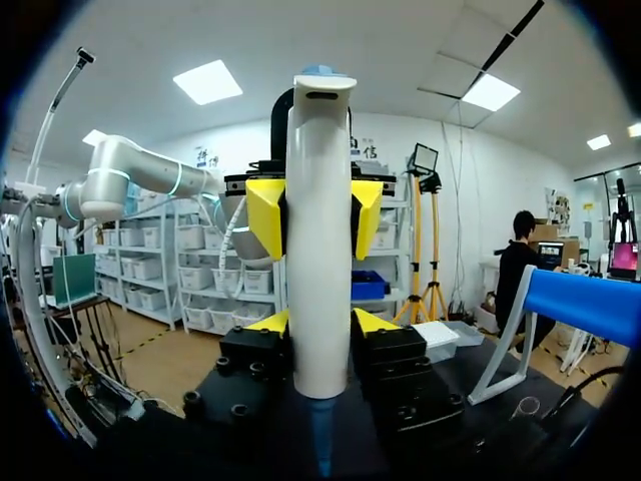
How far does the camera sit from the spot at pixel (171, 114)? Answer in a sentence.
Answer: The estimated depth of the spot at pixel (171, 114) from the camera is 185 centimetres.
Range to the spot at pixel (364, 269)? Answer in a sentence.
Answer: The distance between the lens and the spot at pixel (364, 269) is 232 centimetres.
How far off is the spot at pixel (260, 82) from whoever took this picture? Answer in a sentence.
Answer: The camera sees the spot at pixel (260, 82) at a depth of 167 centimetres.
Which object, the spot at pixel (419, 157) or the spot at pixel (440, 275), has more distance to the camera? Answer in a sentence.
Answer: As for the spot at pixel (419, 157) and the spot at pixel (440, 275), the farther away is the spot at pixel (440, 275).
Depth estimate for the spot at pixel (220, 78), please. Answer in a sentence.
Answer: Along the camera's viewing axis, the spot at pixel (220, 78) is 145 centimetres out.
